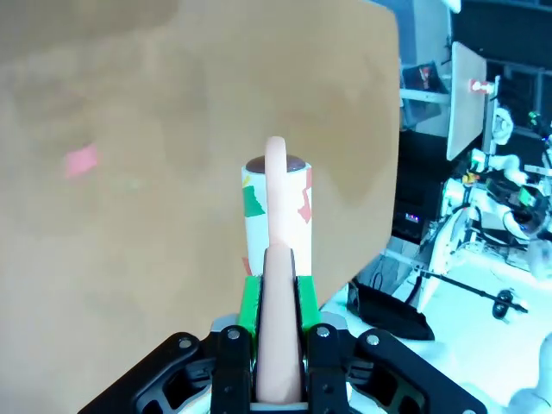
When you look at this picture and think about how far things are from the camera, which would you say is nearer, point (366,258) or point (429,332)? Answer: point (366,258)
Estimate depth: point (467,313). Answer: approx. 297.3 cm
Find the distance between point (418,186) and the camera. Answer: approx. 161.5 cm
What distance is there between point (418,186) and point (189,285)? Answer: approx. 156.0 cm
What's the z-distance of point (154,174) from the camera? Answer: approx. 29.2 cm
